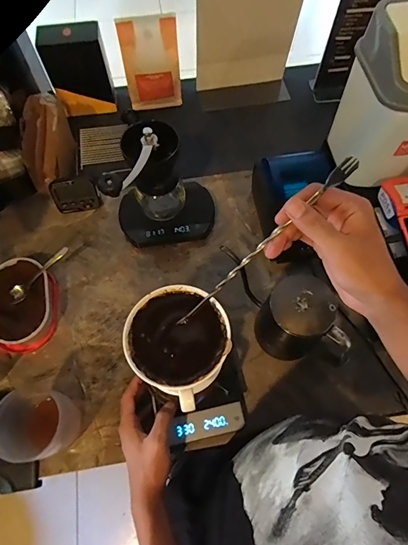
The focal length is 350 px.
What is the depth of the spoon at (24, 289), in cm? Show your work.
Opposite edges: (65, 247), (12, 303)
Real size across the line of sight ~ 13.1 cm
Size in pixels = sqrt((65 - 12)**2 + (303 - 247)**2) = 77 px
Distance = focal length * real size / size in pixels = 350 * 13.1 / 77 = 59.5 cm
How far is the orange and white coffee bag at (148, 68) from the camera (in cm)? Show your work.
Opposite edges: (144, 15), (154, 109)
Real size across the line of sight ~ 19.6 cm
Size in pixels = sqrt((154 - 144)**2 + (109 - 15)**2) = 95 px
Distance = focal length * real size / size in pixels = 350 * 19.6 / 95 = 72.2 cm
